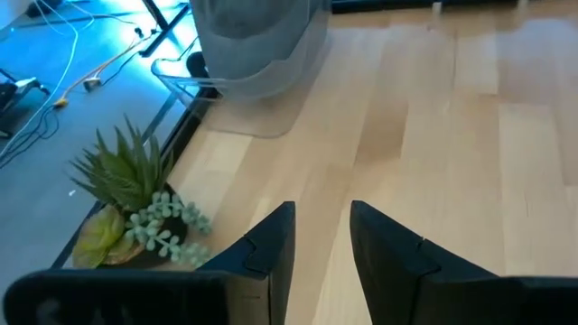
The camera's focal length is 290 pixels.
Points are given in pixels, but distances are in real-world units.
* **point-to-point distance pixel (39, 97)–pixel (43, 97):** 5 centimetres
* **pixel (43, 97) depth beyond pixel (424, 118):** 220 centimetres
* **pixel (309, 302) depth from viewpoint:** 26 centimetres
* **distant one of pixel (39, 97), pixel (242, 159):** Pixel (39, 97)
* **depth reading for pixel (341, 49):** 45 centimetres
